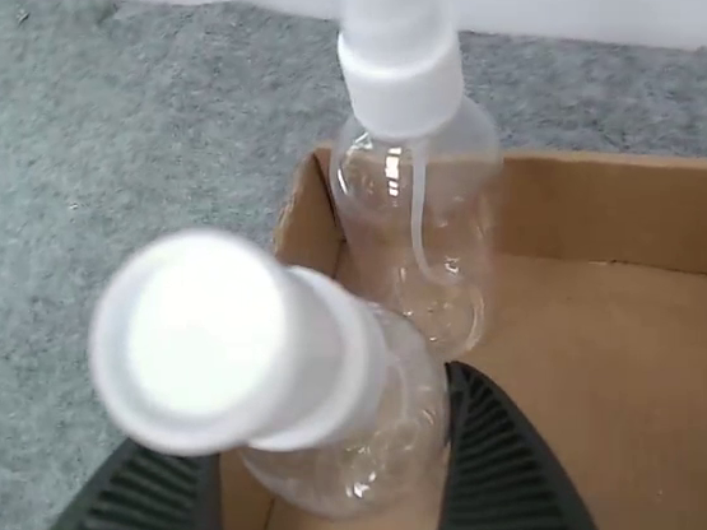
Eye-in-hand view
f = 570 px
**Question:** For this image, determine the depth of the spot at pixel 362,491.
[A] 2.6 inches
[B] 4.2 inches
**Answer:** [B]

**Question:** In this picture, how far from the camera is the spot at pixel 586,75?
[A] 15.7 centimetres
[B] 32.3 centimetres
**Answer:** [B]

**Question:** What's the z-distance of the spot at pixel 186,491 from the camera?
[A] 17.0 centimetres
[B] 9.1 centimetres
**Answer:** [B]

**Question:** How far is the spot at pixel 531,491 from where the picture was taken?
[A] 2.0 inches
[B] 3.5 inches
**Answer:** [B]

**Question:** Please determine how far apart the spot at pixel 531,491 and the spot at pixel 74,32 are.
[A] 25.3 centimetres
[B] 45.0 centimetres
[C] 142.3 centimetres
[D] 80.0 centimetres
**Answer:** [B]

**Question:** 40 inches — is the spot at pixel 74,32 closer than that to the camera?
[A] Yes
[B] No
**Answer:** [A]

